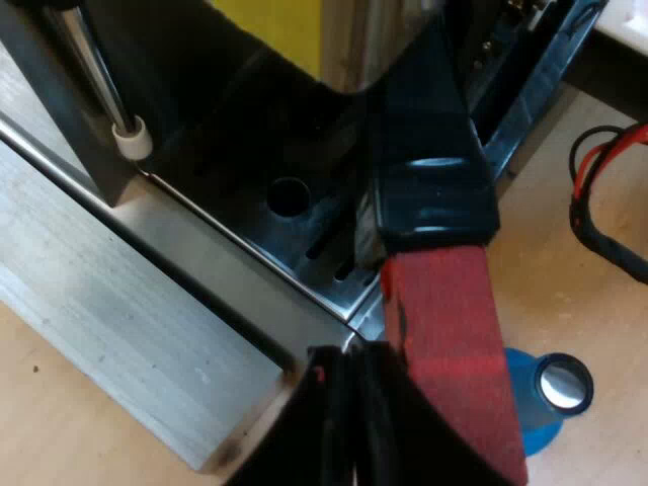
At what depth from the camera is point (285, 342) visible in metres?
0.25

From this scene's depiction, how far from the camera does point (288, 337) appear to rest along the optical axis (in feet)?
0.82

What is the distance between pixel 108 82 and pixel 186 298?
90 millimetres

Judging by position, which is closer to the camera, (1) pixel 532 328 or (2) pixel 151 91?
(2) pixel 151 91

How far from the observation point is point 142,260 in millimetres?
259

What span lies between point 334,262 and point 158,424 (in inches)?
3.71

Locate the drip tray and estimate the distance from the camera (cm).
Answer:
[304,243], 26.1 cm

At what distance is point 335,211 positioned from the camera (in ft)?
0.88

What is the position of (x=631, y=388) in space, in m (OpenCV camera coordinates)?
(0.149, 0.064, 0.308)

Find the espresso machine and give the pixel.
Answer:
[354,41]

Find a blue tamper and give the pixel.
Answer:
(527, 430)

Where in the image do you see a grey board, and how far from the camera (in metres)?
(122, 324), 0.249 metres

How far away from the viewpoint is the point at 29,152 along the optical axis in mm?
273

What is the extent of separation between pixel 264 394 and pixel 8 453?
12.6cm

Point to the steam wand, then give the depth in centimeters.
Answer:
(101, 81), 20.7 centimeters

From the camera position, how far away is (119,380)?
9.50 inches

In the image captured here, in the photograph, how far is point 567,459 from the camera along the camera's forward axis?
0.965ft

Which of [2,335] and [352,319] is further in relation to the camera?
[2,335]

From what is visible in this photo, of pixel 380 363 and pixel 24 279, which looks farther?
pixel 24 279

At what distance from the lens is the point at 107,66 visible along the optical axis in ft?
0.67

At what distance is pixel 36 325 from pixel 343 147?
0.487 feet

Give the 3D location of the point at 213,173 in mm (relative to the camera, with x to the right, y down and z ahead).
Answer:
(-52, -37, 268)
